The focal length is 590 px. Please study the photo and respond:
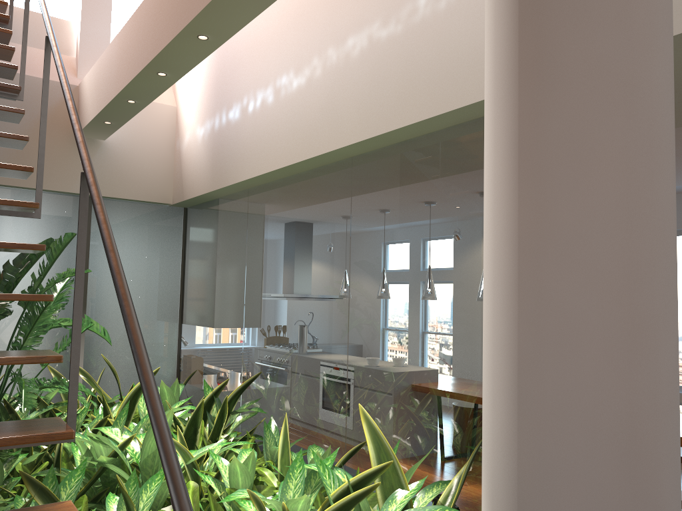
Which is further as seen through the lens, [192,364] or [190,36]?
[192,364]

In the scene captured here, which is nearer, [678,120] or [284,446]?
[678,120]

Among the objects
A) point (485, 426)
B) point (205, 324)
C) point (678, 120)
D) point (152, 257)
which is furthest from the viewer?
point (152, 257)

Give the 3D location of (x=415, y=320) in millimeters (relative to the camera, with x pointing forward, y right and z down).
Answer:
(2607, 328, 287)

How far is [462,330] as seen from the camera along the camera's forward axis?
238 cm

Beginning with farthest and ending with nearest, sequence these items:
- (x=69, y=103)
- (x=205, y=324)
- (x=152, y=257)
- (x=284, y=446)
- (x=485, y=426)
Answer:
(x=152, y=257), (x=205, y=324), (x=284, y=446), (x=69, y=103), (x=485, y=426)

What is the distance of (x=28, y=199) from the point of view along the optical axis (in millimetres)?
4333

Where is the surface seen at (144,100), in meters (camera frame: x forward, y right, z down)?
(3.60, -1.20, -0.95)

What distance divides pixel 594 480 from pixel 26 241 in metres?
4.36

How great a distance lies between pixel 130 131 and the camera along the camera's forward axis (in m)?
4.70

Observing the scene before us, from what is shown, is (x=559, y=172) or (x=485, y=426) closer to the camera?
(x=559, y=172)

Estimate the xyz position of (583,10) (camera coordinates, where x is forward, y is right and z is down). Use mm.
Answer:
(958, 393, -398)

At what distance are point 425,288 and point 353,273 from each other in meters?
0.53

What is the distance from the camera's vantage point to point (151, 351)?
4801 millimetres

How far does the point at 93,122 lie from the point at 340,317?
7.72ft

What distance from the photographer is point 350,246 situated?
304 centimetres

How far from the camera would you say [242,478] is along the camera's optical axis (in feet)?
7.70

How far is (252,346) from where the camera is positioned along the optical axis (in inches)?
152

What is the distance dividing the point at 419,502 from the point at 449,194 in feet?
4.00

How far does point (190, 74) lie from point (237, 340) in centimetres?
219

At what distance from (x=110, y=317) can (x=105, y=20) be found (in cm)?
235

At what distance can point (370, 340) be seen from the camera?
9.37 feet

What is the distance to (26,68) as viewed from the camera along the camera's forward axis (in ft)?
14.2
